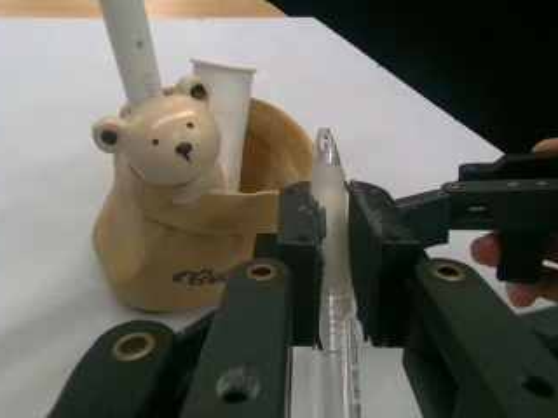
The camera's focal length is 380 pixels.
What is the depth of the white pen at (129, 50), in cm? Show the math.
Actual span: about 1.2 cm
Endpoints: (116, 55), (152, 44)
Span in pixels = sqrt((152 - 116)^2 + (55 - 44)^2) = 38 px
Distance from the camera = focal length * actual span / span in pixels = 380 * 1.2 / 38 = 12.0 cm
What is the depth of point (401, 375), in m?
0.192
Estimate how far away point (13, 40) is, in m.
0.269
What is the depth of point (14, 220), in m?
0.177
